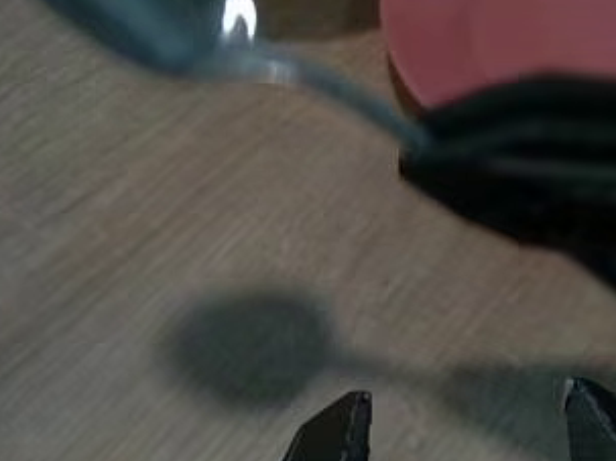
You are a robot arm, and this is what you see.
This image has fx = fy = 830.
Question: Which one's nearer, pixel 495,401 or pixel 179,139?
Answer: Pixel 495,401.

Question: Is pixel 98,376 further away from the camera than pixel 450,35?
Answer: Nope.

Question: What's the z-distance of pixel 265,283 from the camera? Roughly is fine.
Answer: About 254mm.

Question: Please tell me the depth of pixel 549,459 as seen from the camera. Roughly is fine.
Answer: About 219mm.

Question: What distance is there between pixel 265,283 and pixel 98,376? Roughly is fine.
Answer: About 55mm.

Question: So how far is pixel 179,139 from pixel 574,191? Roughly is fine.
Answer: About 170mm.

